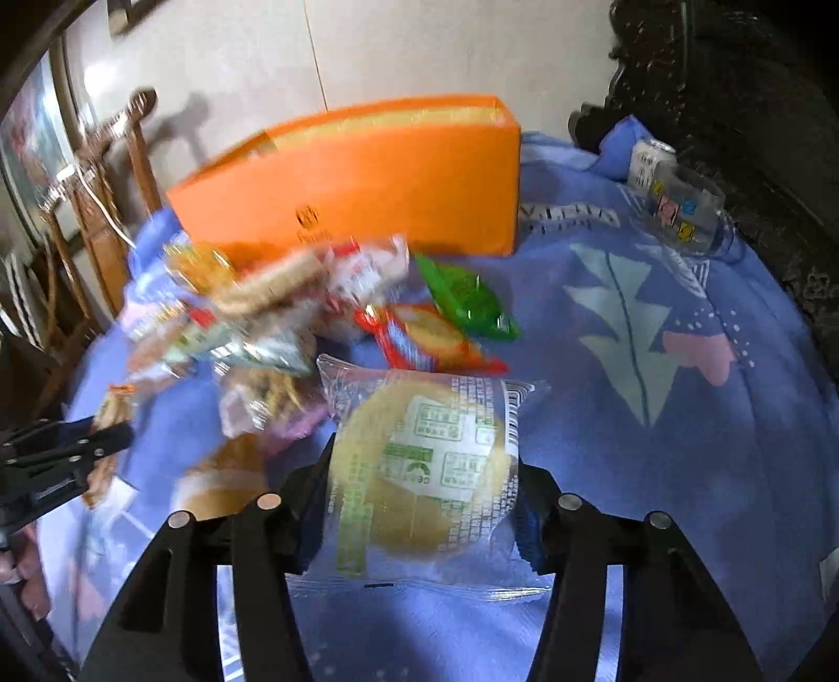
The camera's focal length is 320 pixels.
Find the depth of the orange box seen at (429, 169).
It's 20.3 cm away.

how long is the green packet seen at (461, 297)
It measures roughly 6.6 cm.

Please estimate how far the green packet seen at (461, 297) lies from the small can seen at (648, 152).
It comes to 33.8 cm.

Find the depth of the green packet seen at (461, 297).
I'd estimate 18.9 cm.

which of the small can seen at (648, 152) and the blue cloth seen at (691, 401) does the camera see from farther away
the small can

